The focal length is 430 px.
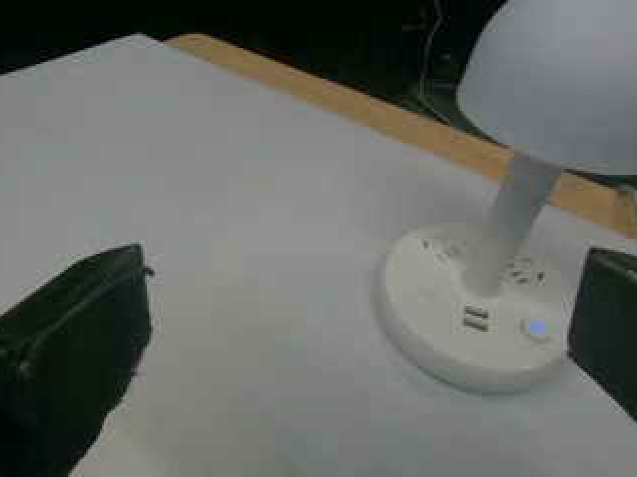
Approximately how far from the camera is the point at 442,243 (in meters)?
0.29

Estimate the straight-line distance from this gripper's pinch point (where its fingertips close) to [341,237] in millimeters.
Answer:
216

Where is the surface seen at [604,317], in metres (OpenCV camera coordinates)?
(0.052, 0.014, 0.079)

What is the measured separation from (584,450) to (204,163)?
0.34 meters

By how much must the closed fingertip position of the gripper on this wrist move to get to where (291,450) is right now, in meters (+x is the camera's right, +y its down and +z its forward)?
(-0.021, 0.100, 0.104)

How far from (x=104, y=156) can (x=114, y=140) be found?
27mm

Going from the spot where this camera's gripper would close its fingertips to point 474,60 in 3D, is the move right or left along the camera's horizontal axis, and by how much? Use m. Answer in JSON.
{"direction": "right", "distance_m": 0.056}

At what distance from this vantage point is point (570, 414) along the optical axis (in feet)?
0.78

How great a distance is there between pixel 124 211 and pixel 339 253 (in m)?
0.17

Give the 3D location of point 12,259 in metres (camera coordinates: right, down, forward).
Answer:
(-0.209, 0.014, 0.291)

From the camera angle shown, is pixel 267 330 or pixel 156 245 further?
pixel 156 245

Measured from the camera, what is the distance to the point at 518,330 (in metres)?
0.24

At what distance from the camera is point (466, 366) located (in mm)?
227

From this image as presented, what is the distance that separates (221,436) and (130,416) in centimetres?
4.9

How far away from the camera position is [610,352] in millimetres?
78

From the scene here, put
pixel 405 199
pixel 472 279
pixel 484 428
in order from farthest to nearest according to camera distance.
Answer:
pixel 405 199 → pixel 472 279 → pixel 484 428

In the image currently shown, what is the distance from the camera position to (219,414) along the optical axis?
0.23m

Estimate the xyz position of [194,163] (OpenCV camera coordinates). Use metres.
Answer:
(-0.111, -0.066, 0.384)

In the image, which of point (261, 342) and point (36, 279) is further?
point (36, 279)

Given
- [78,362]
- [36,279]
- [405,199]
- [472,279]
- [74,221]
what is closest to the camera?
[78,362]

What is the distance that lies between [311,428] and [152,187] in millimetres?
235

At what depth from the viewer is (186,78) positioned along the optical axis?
50.1cm

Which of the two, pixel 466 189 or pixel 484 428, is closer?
pixel 484 428

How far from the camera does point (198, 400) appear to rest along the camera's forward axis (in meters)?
0.23

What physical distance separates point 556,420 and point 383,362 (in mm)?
97

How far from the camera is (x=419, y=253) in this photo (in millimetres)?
279

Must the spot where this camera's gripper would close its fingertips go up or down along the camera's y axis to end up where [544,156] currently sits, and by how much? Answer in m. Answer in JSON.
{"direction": "up", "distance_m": 0.037}
